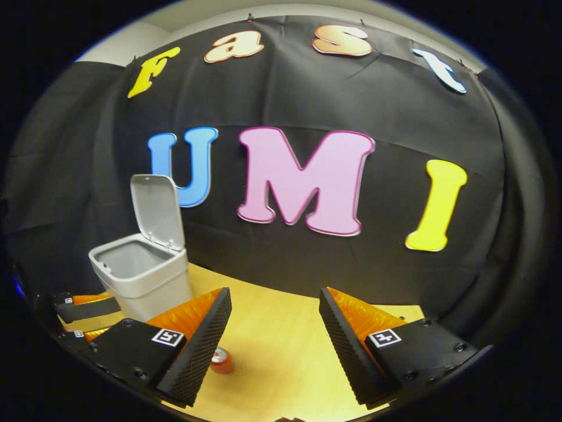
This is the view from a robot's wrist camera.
Measured from the camera, the closer of point (276, 264) and point (341, 334) is point (341, 334).
With point (386, 317) set to zero depth, point (393, 211) sits at 37.4 centimetres.
The depth of point (317, 92) is 42.8 centimetres.
Along the camera's viewing axis, point (160, 126) is 54.4 centimetres out.
From the lens, point (227, 159) is about 53.6 centimetres away.
Measured point to point, point (386, 317) and point (276, 264) are 54.2 centimetres apart.
